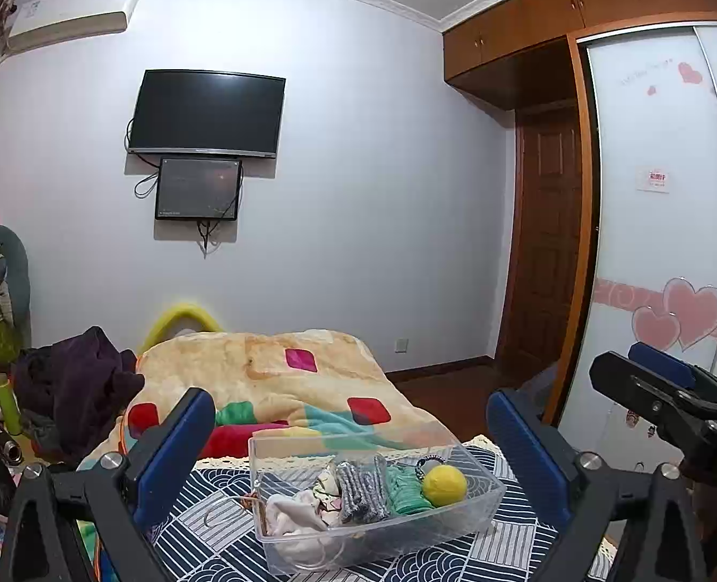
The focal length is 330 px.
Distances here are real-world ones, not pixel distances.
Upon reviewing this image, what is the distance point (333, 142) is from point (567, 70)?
1431 millimetres

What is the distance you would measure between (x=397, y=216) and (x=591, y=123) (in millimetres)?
1194

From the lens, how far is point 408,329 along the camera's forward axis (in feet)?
6.818

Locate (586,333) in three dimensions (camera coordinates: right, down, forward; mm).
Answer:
(981, 179, 1167)

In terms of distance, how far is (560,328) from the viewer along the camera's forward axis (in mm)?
1829

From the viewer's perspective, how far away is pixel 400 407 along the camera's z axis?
0.757 metres

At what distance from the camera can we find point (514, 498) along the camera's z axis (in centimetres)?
33.9

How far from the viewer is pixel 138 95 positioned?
1086 millimetres

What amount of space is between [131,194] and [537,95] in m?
2.481

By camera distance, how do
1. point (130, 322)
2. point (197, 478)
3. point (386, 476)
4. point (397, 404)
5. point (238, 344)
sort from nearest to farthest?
1. point (386, 476)
2. point (197, 478)
3. point (397, 404)
4. point (238, 344)
5. point (130, 322)

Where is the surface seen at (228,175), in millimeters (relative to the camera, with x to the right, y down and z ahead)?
(-592, -533, 1363)

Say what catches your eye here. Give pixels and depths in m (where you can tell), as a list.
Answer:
- yellow ball [444,486]: 0.291 m
- green cloth [405,493]: 0.296 m
- white cloth [293,511]: 0.257 m
- cream blanket [266,375]: 0.781 m
- dark garment [73,380]
- clear plastic bin [491,493]

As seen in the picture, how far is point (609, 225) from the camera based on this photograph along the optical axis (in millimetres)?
1056

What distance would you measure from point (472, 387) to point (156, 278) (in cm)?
202.5

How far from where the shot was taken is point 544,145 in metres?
1.880

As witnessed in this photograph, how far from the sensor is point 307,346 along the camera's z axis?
3.148 feet

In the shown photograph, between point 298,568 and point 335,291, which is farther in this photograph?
point 335,291

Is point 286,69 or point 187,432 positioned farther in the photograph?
point 286,69
